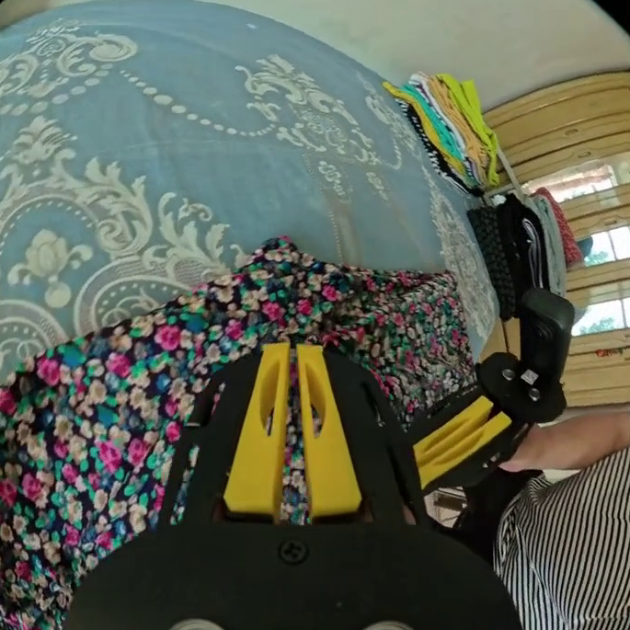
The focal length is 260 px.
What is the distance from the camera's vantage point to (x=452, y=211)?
0.979 metres

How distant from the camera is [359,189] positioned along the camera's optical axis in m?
0.545

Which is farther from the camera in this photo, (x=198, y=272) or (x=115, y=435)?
(x=198, y=272)

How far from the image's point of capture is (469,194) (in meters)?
1.346

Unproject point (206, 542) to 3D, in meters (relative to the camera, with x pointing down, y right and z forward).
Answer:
(0.049, -0.024, 0.039)

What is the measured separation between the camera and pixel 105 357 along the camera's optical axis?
0.577 feet

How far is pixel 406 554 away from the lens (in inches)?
1.55

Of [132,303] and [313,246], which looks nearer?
[132,303]

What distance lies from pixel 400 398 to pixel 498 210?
116.6 centimetres

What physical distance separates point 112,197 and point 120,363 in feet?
0.656

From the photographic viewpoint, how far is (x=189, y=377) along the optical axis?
0.712 feet

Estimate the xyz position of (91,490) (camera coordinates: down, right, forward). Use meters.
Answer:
(0.149, -0.200, 0.137)

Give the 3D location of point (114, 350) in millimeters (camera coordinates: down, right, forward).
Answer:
(25, -174, 181)

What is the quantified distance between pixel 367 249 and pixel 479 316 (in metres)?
0.649

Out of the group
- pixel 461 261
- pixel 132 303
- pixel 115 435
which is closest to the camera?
pixel 115 435

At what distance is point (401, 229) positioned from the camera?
62.0 centimetres

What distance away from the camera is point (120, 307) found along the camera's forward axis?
21.8cm

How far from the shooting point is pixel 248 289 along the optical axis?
0.922 ft

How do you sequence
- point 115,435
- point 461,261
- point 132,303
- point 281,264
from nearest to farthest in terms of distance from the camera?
point 115,435 < point 132,303 < point 281,264 < point 461,261

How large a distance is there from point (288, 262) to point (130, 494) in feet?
1.013

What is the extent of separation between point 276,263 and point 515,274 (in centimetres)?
131.0

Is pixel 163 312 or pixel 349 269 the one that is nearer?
pixel 163 312

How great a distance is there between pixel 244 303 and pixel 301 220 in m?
0.203
